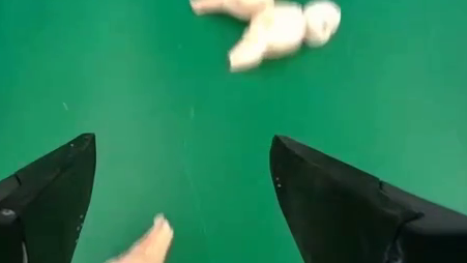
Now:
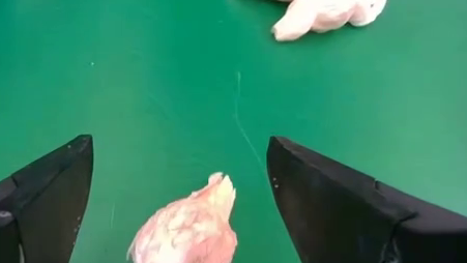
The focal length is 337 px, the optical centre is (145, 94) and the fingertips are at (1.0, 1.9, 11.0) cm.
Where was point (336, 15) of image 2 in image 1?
[285, 47]
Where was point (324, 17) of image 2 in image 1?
[274, 49]
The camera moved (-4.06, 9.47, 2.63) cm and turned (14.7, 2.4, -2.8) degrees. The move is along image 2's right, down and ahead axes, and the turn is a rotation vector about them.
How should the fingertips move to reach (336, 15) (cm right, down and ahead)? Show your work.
In image 1: (285, 47)
Lens distortion: small
With the camera's turn undone = (285, 47) rotated by (-14.7, -2.4, 2.8) degrees = (269, 140)
Shift in y = 140 - 15 = 125 px
Pixels from centre = 140 - 94 = 46 px
Depth = (focal length · move down - pixels from centre · move ahead) / shift = (337 · 9.47 - 46 · 2.63) / 125 = (3191.39 - 120.98) / 125 = 3070.41 / 125 = 24.6 cm
Right of the camera ≈ 14.1 cm
Down from the camera ≈ -5.9 cm
Offset = (right, down, depth) - fingertips = (14.1, -5.9, 24.6) - (1.0, 1.9, 11.0) = (13.1, -7.8, 13.6) cm
Would the fingertips close on that exact spot? no
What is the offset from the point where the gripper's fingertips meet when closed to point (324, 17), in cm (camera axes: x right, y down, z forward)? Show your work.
In image 1: (274, 49)
Lens distortion: small
With the camera's turn undone = (274, 49) rotated by (-14.7, -2.4, 2.8) degrees = (258, 142)
Shift in y = 142 - 17 = 125 px
Pixels from centre = 142 - 94 = 48 px
Depth = (focal length · move down - pixels from centre · move ahead) / shift = (337 · 9.47 - 48 · 2.63) / 125 = (3191.39 - 126.24) / 125 = 3065.15 / 125 = 24.5 cm
Right of the camera ≈ 13.2 cm
Down from the camera ≈ -5.7 cm
Offset = (right, down, depth) - fingertips = (13.2, -5.7, 24.5) - (1.0, 1.9, 11.0) = (12.2, -7.6, 13.5) cm
Would the fingertips close on that exact spot? no
